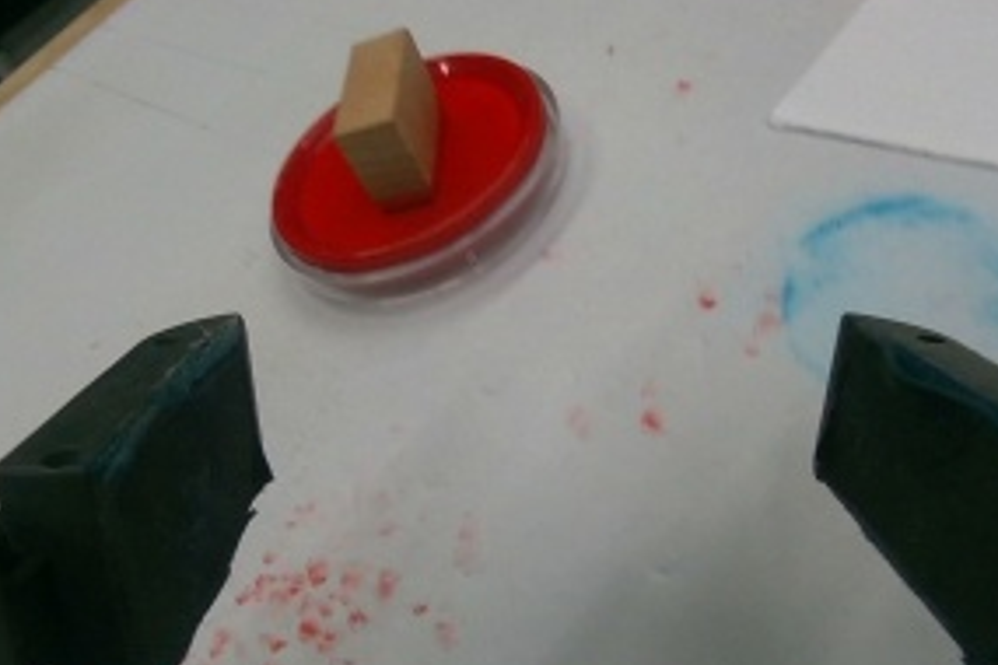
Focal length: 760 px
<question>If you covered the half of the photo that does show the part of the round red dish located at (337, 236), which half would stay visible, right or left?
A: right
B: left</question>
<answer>A</answer>
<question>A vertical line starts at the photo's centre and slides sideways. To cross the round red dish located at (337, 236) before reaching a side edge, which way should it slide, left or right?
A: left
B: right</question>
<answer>A</answer>
